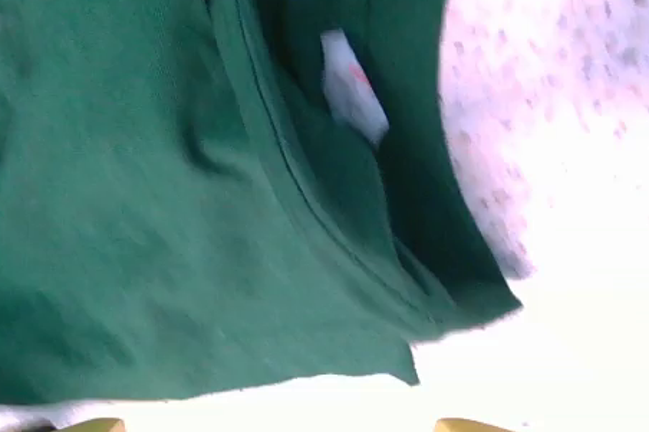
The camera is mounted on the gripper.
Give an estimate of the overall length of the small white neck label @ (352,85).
Approximately 1.4 inches.
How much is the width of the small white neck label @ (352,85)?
Approximately 0.5 inches.
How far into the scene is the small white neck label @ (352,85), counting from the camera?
Approximately 6.2 inches.
